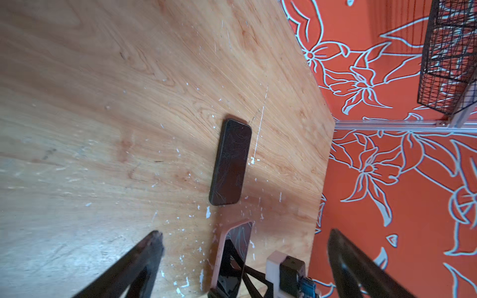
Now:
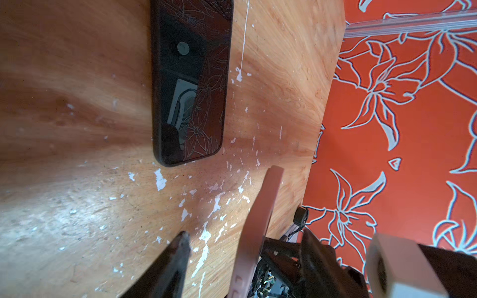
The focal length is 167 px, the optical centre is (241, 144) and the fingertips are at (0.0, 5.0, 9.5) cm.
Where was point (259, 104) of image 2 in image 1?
[264, 176]
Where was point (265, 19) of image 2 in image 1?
[269, 132]
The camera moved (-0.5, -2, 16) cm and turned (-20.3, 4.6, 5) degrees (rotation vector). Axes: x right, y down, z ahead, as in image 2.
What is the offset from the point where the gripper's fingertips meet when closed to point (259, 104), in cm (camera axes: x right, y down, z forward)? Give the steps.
In image 1: (264, 176)
Lens distortion: small, but non-square pixels can throw off triangulation
Depth ≈ 25.5 cm
Right of the camera ≈ 2.8 cm
Down from the camera ≈ -5.6 cm
From the fingertips = (right, down, depth) - fingertips = (2.8, -5.6, 25.5) - (0.0, 5.0, 9.5) = (2.8, -10.6, 16.0) cm
Would closing now pinch that exact spot? no
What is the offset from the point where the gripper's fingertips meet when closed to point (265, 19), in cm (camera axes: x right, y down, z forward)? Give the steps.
In image 1: (269, 132)
Lens distortion: small, but non-square pixels can throw off triangulation
Depth ≈ 22.0 cm
Right of the camera ≈ 3.2 cm
Down from the camera ≈ -15.4 cm
From the fingertips = (right, down, depth) - fingertips = (3.2, -15.4, 22.0) - (0.0, 5.0, 9.5) = (3.2, -20.4, 12.5) cm
Would closing now pinch that exact spot? no
